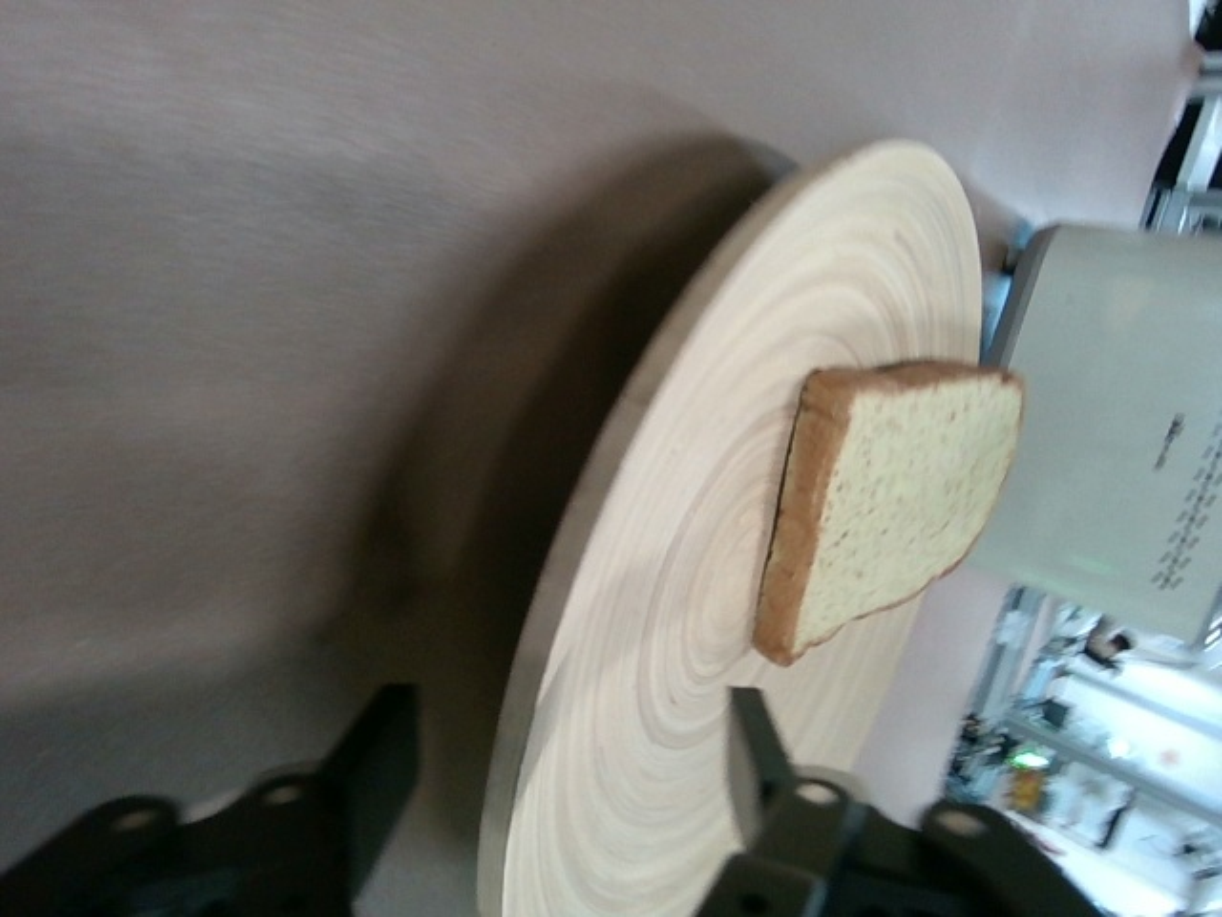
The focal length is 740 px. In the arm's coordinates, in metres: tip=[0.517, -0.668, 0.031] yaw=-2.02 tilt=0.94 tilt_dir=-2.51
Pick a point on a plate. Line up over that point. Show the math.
Plate: pixel (631, 767)
Spot straight below the gripper: (464, 674)
Offset right in the image ≈ 0.042 m
Offset up in the image ≈ -0.057 m
Image right, in the arm's axes = (cos(yaw), sin(yaw)) = (cos(-2.02), sin(-2.02)) = (-0.434, -0.901)
Image up, in the arm's axes = (-sin(yaw), cos(yaw)) = (0.901, -0.434)
Move = offset right * image right + offset up * image up = 0.042 * (-0.434, -0.901) + (-0.057) * (0.901, -0.434) = (-0.070, -0.013) m
Target = tip + move = (0.517, -0.668) + (-0.070, -0.013) = (0.447, -0.681) m
Distance to move = sqrt((-0.070)^2 + (-0.013)^2) = 0.071 m
Lined up before the move (within 0.02 m)? 0.071 >= 0.02, so no
